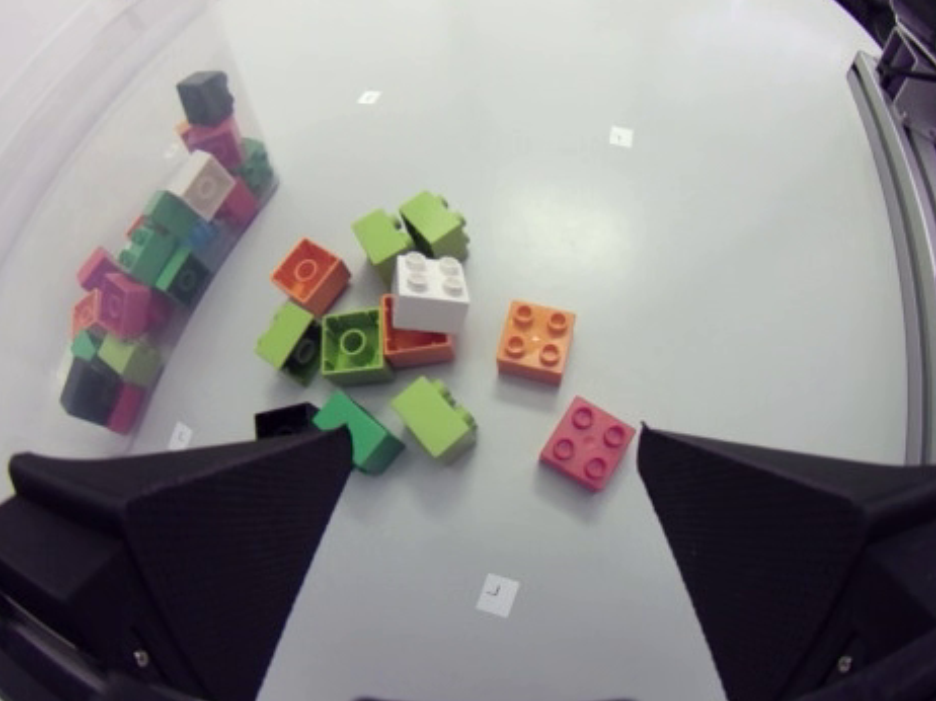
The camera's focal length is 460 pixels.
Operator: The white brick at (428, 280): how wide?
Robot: 3.3 centimeters.
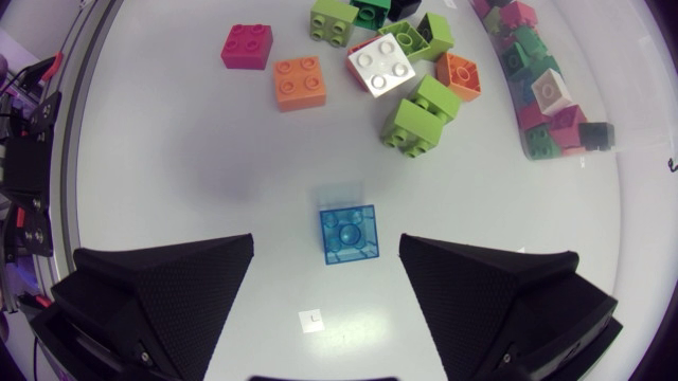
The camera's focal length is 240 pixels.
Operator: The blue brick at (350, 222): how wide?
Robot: 3.1 centimeters.
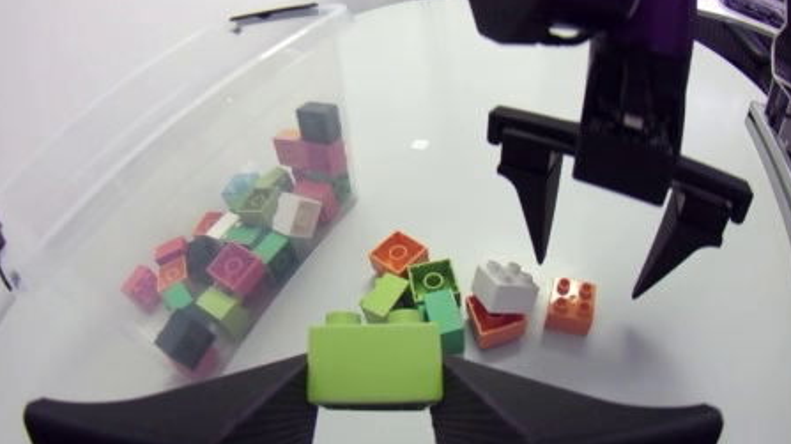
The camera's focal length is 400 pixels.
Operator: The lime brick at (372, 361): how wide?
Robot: 2.1 centimeters.
